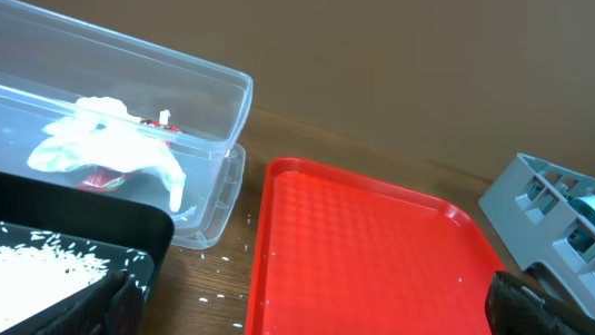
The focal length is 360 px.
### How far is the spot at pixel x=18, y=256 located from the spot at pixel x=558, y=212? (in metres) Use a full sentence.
The distance of the spot at pixel x=18, y=256 from the spot at pixel x=558, y=212 is about 0.551 metres.

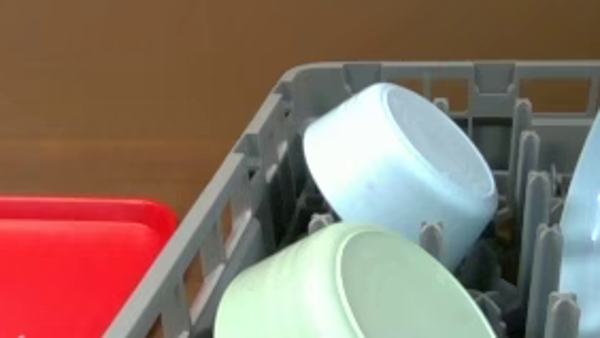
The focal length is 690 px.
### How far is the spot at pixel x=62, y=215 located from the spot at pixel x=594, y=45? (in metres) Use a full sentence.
The distance of the spot at pixel x=62, y=215 from the spot at pixel x=594, y=45 is about 0.450 metres.

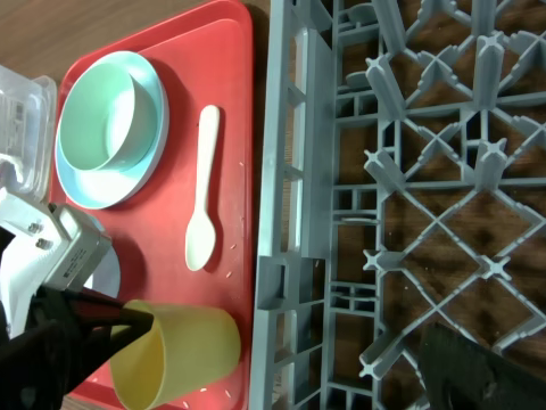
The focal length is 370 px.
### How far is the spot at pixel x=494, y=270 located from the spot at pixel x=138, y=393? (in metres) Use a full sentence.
The distance of the spot at pixel x=494, y=270 from the spot at pixel x=138, y=393 is about 0.249 metres.

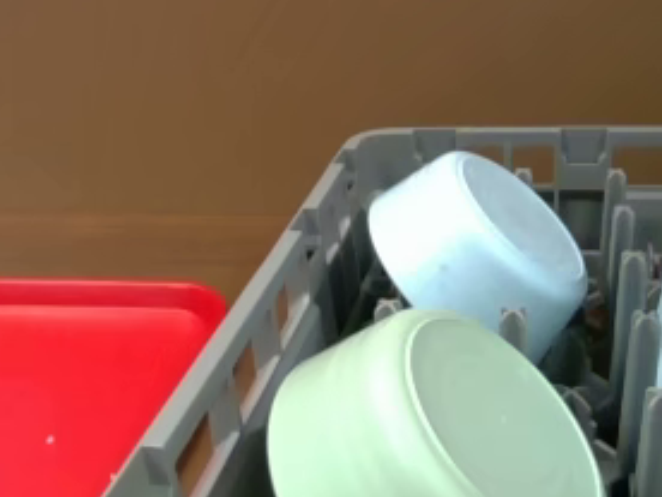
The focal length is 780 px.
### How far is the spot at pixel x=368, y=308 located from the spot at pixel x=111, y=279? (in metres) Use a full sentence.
The distance of the spot at pixel x=368, y=308 from the spot at pixel x=111, y=279 is about 0.224 metres.

